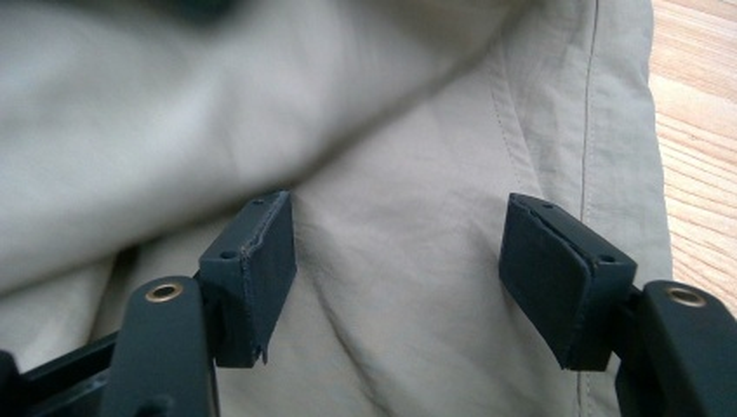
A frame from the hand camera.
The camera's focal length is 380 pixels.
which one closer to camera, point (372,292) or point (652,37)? point (372,292)
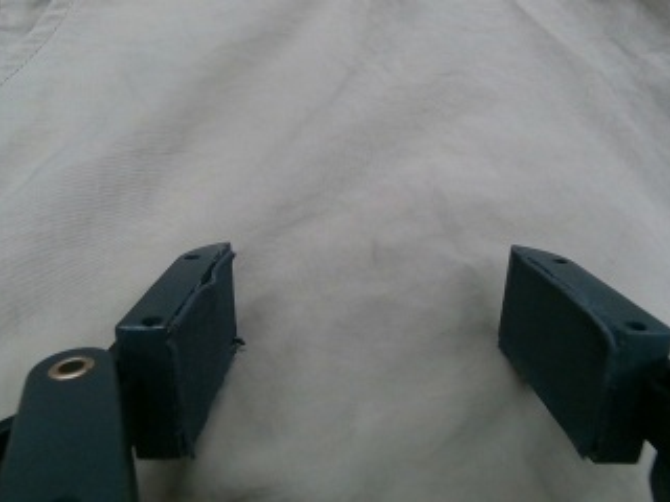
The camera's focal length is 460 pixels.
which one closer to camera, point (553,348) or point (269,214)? point (553,348)
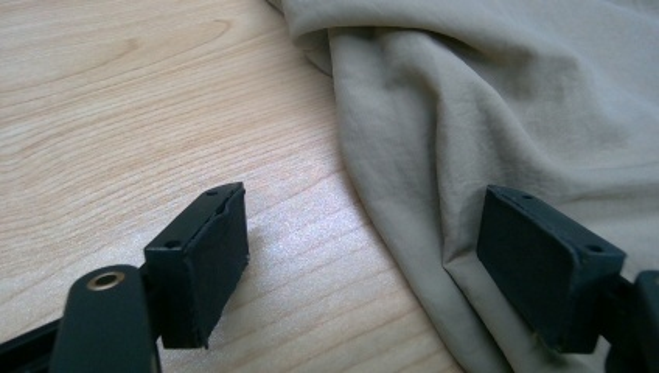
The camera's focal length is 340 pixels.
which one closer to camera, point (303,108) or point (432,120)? point (432,120)
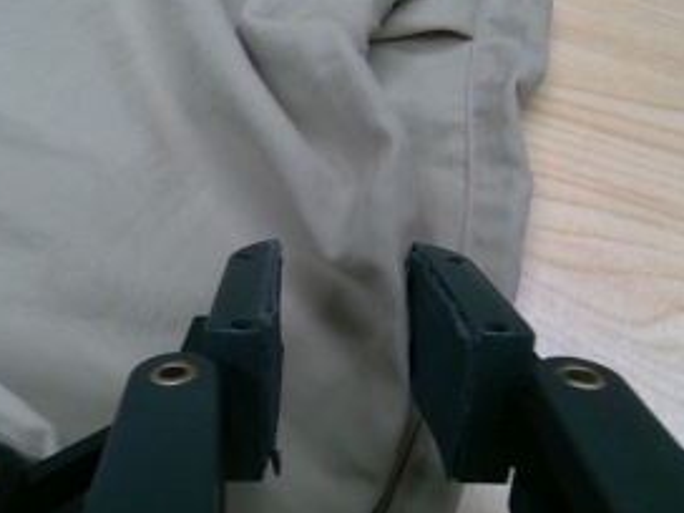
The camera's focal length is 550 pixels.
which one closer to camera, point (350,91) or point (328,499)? point (328,499)
